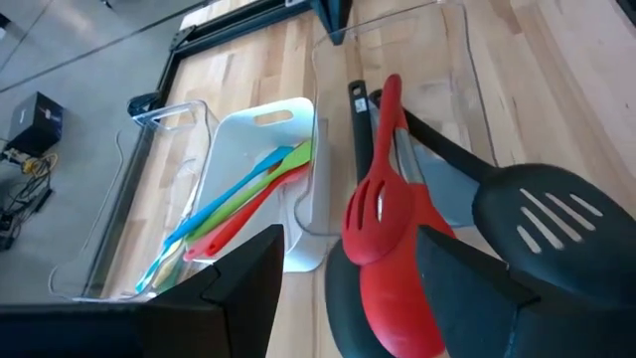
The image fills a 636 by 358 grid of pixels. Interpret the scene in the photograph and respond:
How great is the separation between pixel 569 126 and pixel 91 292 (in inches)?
25.33

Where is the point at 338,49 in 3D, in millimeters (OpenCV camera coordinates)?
(29, -217, 525)

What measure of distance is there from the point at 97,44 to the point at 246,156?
3807mm

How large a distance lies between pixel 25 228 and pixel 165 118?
8.061 ft

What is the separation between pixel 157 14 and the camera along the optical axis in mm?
3035

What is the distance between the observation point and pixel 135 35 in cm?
302.6

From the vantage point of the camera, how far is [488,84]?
384 mm

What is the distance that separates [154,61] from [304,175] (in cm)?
280.4

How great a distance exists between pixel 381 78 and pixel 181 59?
48.5 centimetres

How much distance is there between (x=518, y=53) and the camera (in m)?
0.39

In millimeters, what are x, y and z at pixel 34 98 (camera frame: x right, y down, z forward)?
(-2466, -713, 2738)

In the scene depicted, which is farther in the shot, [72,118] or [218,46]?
[72,118]

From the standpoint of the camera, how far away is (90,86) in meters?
2.88

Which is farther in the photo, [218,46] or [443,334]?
[218,46]

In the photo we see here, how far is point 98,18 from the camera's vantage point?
3.56m

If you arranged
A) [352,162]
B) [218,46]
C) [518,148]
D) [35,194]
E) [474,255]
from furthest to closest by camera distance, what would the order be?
[35,194]
[218,46]
[352,162]
[518,148]
[474,255]

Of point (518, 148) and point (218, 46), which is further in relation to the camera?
point (218, 46)

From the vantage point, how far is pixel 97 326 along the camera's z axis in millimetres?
36

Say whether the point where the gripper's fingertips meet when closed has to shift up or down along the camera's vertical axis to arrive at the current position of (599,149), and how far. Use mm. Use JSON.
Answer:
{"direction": "up", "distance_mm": 50}

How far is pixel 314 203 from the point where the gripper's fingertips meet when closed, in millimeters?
226

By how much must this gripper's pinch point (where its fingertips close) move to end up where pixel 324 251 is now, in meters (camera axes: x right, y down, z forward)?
(-0.006, 0.058, 0.250)

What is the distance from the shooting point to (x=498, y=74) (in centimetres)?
38.6

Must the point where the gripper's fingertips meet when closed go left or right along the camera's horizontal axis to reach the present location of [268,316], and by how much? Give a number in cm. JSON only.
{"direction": "left", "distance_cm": 2.4}

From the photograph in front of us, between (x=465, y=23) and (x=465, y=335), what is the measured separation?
1.578 ft

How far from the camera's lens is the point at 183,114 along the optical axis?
0.61 metres

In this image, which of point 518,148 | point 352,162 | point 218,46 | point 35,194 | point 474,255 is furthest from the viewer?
point 35,194

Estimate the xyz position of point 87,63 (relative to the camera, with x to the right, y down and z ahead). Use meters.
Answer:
(-2.292, -1.168, 3.130)
